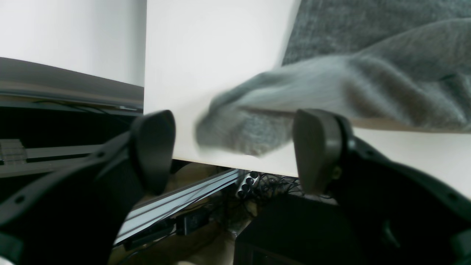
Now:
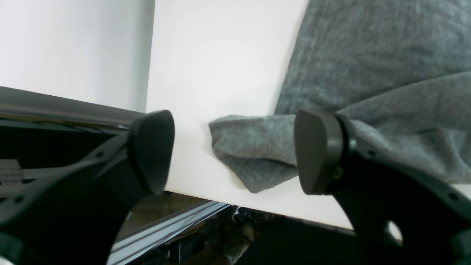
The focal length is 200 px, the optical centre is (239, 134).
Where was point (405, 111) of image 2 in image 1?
[427, 54]
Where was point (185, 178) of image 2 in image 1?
[188, 143]
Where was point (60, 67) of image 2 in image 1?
[54, 35]
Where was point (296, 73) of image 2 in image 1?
[306, 22]
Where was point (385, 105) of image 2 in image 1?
[405, 48]
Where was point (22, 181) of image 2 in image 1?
[26, 160]
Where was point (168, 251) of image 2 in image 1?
[174, 224]
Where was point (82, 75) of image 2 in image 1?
[77, 44]
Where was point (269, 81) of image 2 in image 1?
[275, 34]
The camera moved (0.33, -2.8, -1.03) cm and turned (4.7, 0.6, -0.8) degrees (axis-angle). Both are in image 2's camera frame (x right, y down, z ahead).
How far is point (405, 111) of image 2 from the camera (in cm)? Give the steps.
Match in image 1: (427, 54)
Lens distortion: small
Without the rotation = (427, 54) rotated by (-4.7, -0.6, 0.8) degrees = (419, 76)
Parallax in y = 76 - 111 = -35 px
Pixels from centre = 76 - 134 = -58 px
Depth = (focal length · move down - pixels from centre · move ahead) / parallax = (200 · (-2.8) - (-58) · (-1.03)) / (-35) = (-560 - 59.74) / (-35) = -619.74 / (-35) = 17.7 cm
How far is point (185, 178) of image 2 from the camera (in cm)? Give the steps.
Match in image 1: (188, 143)
Lens distortion: small
Without the rotation = (188, 143) rotated by (-4.7, -0.6, 0.8) degrees = (185, 159)
Parallax in y = 159 - 178 = -19 px
Pixels from centre = 159 - 134 = 25 px
Depth = (focal length · move down - pixels from centre · move ahead) / parallax = (200 · (-2.8) - 25 · (-1.03)) / (-19) = (-560 - (-25.75)) / (-19) = -534.25 / (-19) = 28.1 cm
